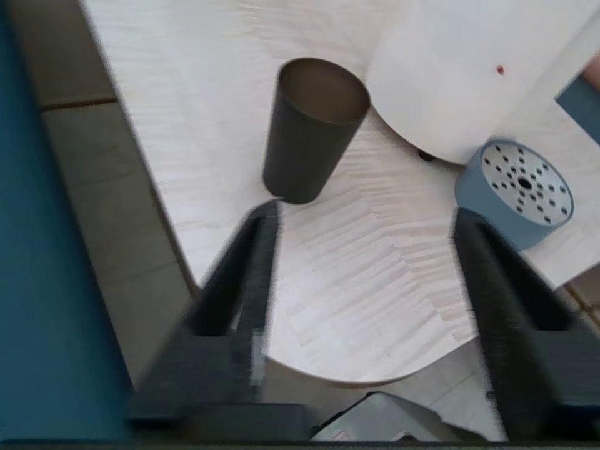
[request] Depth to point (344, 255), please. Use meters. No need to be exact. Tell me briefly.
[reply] Depth: 0.37 m.
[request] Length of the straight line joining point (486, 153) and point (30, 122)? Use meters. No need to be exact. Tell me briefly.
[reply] About 0.75 m, straight-line.
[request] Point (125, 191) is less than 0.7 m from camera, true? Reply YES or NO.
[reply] NO
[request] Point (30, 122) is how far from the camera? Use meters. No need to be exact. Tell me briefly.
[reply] Close to 0.74 m.
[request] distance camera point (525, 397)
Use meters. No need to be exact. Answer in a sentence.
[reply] It's about 0.07 m away.
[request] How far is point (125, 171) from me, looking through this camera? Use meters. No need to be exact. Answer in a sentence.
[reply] It's about 1.37 m away.
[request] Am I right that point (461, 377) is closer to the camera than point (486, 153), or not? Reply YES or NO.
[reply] NO
